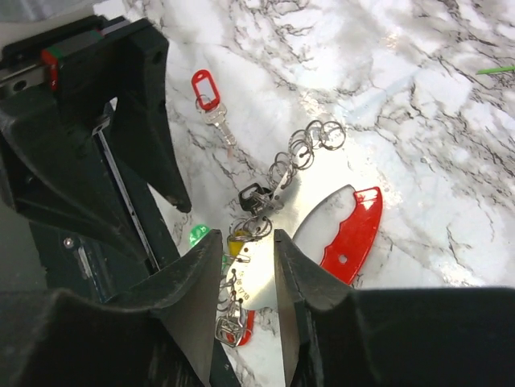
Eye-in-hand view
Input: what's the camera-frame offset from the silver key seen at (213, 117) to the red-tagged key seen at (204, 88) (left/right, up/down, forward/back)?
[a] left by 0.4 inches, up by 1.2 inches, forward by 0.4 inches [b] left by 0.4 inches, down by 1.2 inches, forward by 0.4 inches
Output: [a]
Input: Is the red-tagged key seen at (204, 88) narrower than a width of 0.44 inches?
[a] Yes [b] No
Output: [b]
